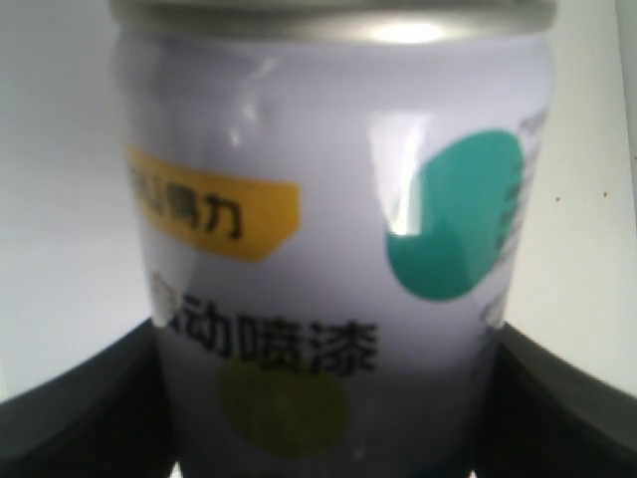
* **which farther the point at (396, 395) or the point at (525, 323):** the point at (525, 323)
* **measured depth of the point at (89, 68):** 21.2 cm
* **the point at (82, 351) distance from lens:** 21.2 cm
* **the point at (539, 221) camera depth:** 34.3 cm
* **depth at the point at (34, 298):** 20.4 cm
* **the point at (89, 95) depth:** 21.2 cm
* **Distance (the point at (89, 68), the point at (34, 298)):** 9.9 cm
